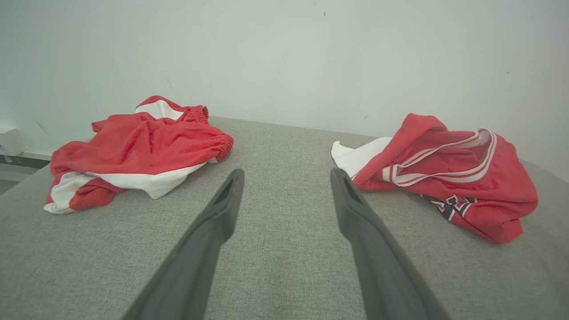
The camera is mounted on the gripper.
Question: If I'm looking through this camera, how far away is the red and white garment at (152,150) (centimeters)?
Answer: 28.9 cm.

